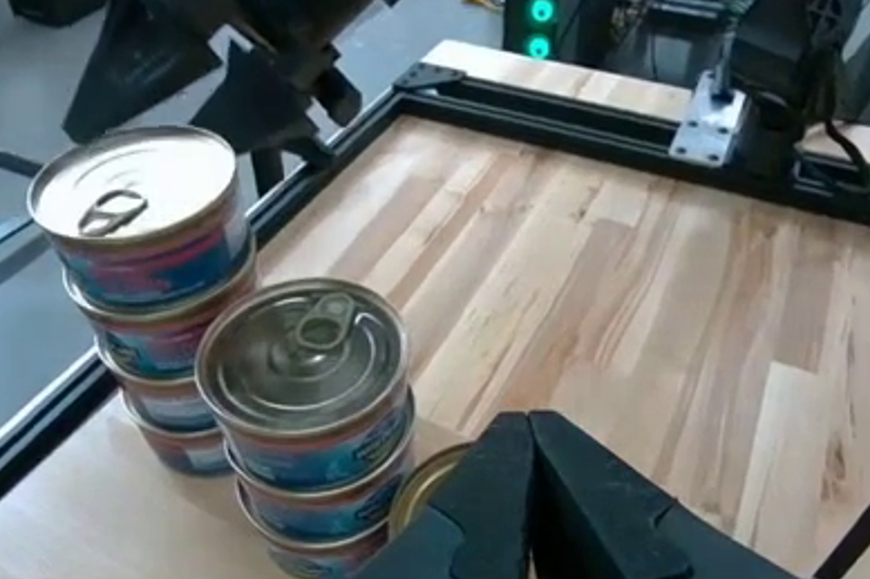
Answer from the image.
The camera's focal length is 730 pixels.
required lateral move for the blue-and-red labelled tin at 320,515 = Left
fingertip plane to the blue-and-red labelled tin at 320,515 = 16.6cm
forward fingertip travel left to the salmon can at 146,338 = 19.7cm
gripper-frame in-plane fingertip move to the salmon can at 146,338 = Left: 15.1cm, down: 5.9cm
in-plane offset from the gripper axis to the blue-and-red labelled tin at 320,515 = Left: 7.3cm, down: 12.8cm
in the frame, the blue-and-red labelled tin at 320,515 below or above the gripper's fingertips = Below
